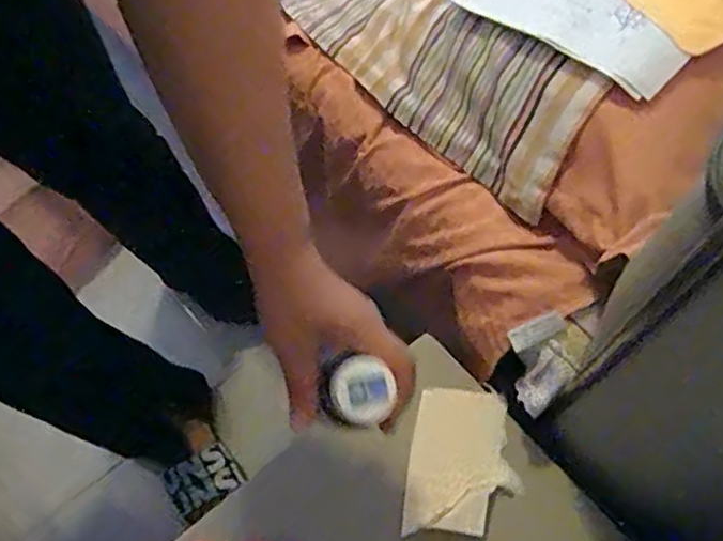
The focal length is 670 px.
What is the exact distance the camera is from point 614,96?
494 millimetres

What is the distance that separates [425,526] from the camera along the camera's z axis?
52.2 cm

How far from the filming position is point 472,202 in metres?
0.58

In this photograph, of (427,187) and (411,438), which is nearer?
(411,438)

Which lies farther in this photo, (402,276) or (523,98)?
(402,276)

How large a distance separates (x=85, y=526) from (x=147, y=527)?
0.301 feet

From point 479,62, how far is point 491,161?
8.6 cm

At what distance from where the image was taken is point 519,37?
543 millimetres

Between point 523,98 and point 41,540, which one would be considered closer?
point 523,98

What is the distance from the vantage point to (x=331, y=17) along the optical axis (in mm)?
716

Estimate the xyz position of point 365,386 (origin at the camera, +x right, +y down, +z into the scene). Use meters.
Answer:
(0.003, 0.072, 0.411)

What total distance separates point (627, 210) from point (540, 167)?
8.3cm

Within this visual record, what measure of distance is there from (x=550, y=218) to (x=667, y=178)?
0.10 metres

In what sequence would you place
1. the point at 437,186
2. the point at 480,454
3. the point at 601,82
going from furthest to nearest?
the point at 437,186, the point at 480,454, the point at 601,82

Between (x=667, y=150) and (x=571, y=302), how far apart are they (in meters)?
0.14

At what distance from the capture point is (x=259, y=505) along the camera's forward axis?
0.55m

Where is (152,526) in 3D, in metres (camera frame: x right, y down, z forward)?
(-0.327, 0.404, 1.075)

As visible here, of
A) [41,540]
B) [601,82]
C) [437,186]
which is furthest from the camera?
[41,540]

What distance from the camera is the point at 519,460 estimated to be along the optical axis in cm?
54.9

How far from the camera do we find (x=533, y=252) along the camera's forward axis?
1.791 ft

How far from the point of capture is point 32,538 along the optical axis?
1064 millimetres

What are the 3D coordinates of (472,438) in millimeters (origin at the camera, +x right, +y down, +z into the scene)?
(95, 144, 557)

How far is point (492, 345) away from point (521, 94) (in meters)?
0.21
